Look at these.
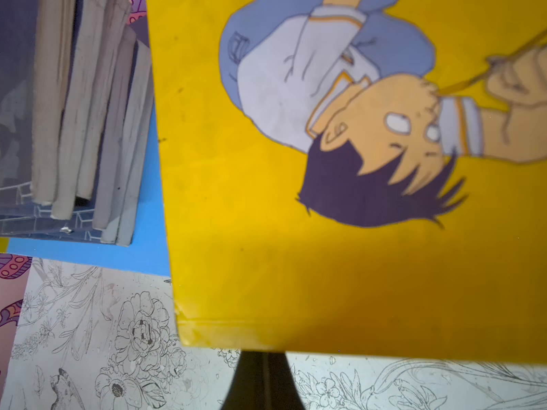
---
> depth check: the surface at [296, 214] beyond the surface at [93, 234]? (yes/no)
no
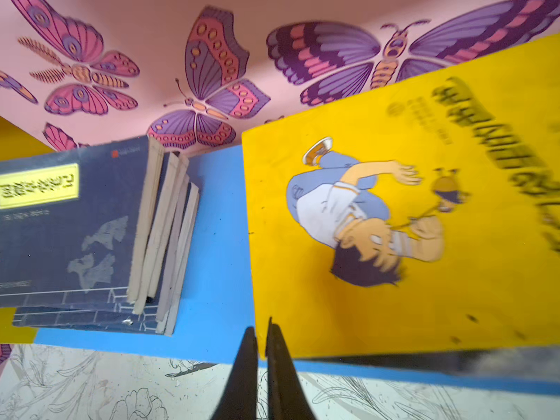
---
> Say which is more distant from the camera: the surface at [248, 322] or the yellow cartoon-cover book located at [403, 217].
the surface at [248, 322]
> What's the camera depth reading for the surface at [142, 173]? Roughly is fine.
19cm
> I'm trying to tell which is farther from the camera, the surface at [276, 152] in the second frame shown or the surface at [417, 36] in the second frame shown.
the surface at [417, 36] in the second frame shown
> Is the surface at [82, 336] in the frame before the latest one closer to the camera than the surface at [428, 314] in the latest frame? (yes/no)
no
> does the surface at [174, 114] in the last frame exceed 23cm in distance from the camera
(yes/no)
yes
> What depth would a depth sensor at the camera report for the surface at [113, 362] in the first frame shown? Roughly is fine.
33cm
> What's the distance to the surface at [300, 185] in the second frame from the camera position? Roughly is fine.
16cm
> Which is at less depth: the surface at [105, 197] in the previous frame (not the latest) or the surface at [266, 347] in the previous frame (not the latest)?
the surface at [266, 347] in the previous frame (not the latest)
